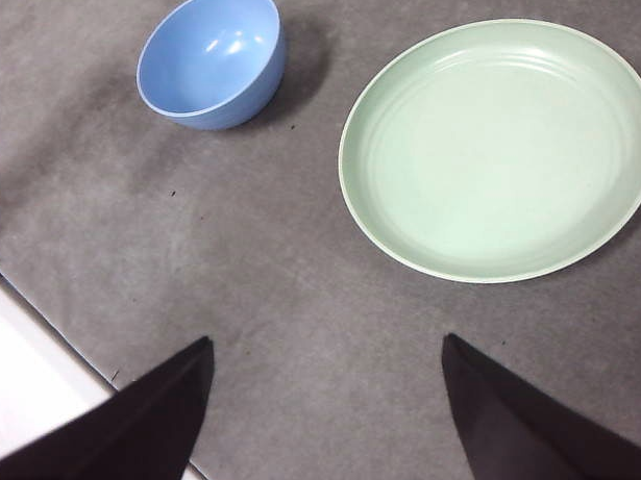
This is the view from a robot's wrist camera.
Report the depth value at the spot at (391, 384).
11.8 inches
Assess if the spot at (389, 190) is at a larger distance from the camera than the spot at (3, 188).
no
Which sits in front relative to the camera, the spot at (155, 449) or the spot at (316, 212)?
the spot at (155, 449)
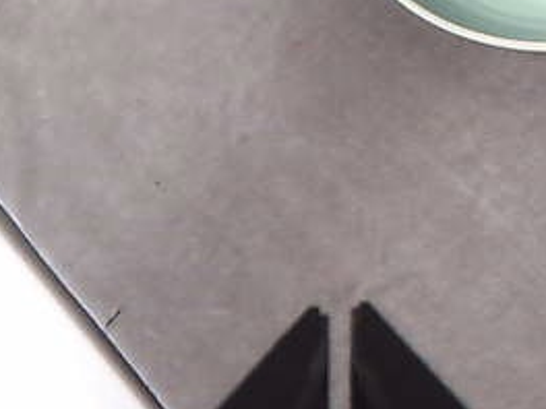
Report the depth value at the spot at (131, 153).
16.8 inches
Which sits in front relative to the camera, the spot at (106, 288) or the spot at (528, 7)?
the spot at (528, 7)
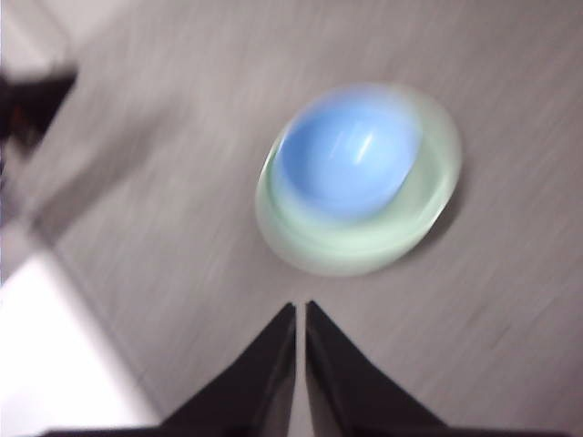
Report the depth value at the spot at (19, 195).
22.4 inches
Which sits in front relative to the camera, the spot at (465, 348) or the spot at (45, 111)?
the spot at (465, 348)
